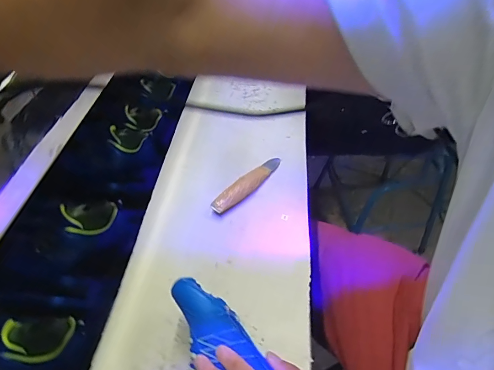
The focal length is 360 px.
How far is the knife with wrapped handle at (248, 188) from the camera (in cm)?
60.9
